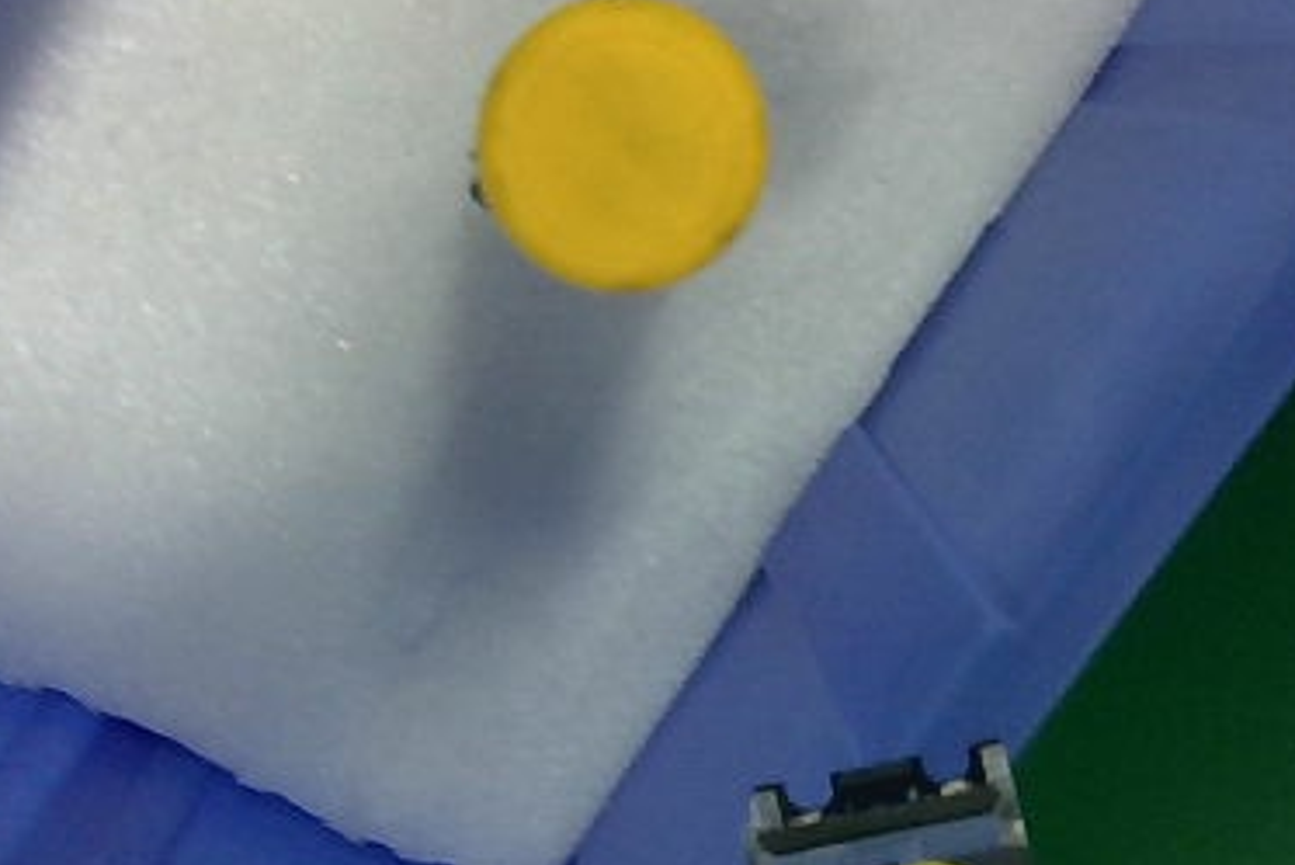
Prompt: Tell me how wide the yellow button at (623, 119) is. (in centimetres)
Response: I'd put it at 3.8 centimetres.

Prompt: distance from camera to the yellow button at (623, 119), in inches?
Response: Around 8.2 inches.

